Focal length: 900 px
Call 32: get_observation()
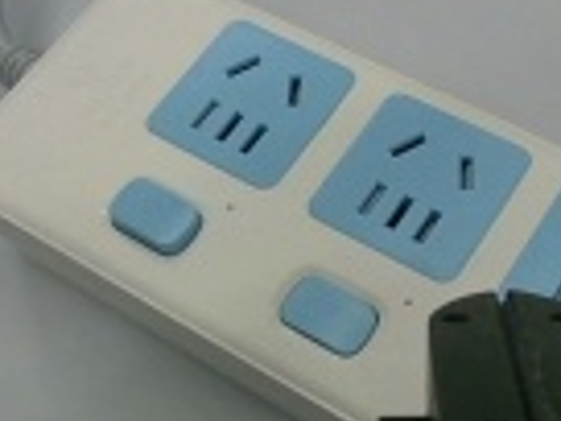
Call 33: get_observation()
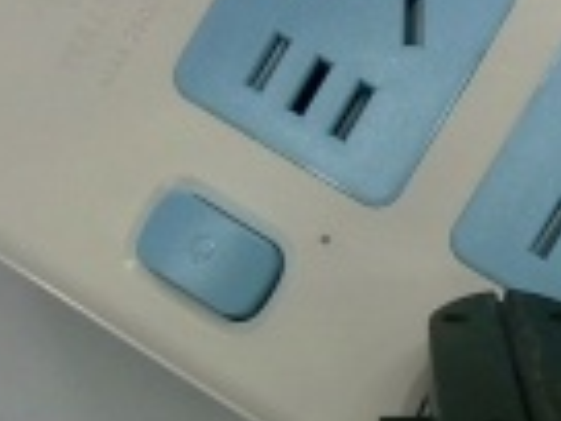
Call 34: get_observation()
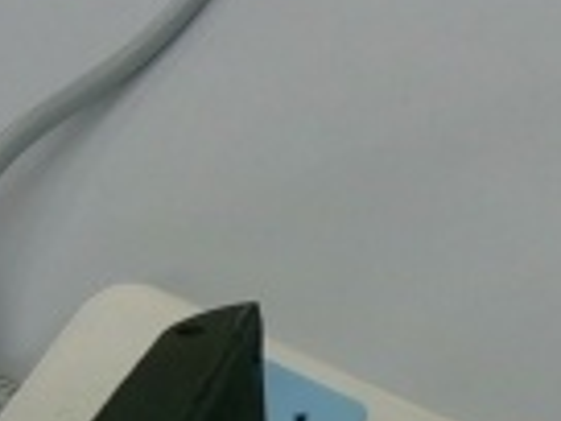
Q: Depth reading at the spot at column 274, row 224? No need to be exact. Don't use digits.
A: Two hundred forty millimetres.
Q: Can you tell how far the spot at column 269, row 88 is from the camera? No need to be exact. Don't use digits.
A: Two hundred sixty-nine millimetres.
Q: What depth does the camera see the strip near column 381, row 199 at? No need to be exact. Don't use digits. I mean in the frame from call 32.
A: One hundred seventy-eight millimetres.
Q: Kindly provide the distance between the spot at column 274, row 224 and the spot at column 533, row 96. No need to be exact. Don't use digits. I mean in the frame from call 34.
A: Eighty-three millimetres.
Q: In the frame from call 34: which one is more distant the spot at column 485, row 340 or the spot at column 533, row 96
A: The spot at column 533, row 96.
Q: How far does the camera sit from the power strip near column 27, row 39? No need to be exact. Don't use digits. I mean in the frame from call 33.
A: One hundred twenty-nine millimetres.
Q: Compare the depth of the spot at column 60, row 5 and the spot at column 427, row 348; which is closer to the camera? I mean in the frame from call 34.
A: The spot at column 427, row 348.
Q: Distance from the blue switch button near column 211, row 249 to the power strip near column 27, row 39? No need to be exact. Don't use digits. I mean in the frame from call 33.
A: Thirty-nine millimetres.
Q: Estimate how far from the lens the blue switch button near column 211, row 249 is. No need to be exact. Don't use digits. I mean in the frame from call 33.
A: One hundred seventeen millimetres.
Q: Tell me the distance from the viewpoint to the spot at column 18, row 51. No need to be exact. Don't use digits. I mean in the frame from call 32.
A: Two hundred thirty millimetres.
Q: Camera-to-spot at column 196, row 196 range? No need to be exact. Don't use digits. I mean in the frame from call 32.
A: One hundred eighty-seven millimetres.
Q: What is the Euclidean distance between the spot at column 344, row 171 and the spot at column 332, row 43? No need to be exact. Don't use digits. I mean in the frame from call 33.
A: Seventeen millimetres.
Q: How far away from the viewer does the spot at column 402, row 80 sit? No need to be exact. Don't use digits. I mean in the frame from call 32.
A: One hundred ninety-three millimetres.
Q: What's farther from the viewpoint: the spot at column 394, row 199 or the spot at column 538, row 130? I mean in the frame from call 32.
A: The spot at column 538, row 130.
